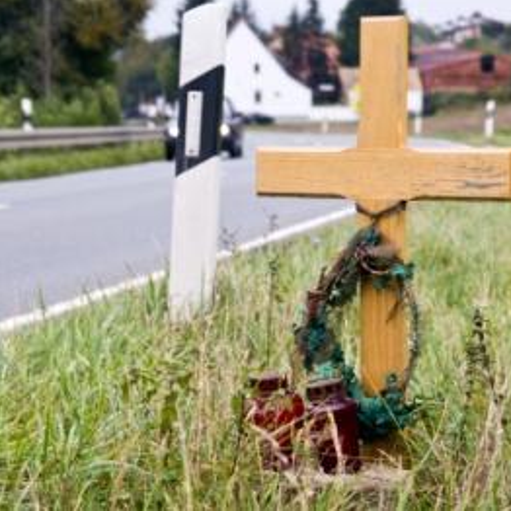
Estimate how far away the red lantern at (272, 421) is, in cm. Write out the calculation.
Edges: (278, 374), (272, 468)
Physical size ≈ 20.6 cm
Size in the image = √((278 - 272)² + (468 - 374)²) = 94 px
Focal length ≈ 1240 px
Distance from the camera = focal length · physical size / size in the image = 1240 · 20.6 / 94 = 271.7 cm
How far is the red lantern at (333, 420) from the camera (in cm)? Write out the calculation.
Edges: (326, 379), (336, 471)
Physical size ≈ 20.2 cm
Size in the image = √((336 - 326)² + (471 - 379)²) = 93 px
Distance from the camera = focal length · physical size / size in the image = 1240 · 20.2 / 93 = 269.3 cm
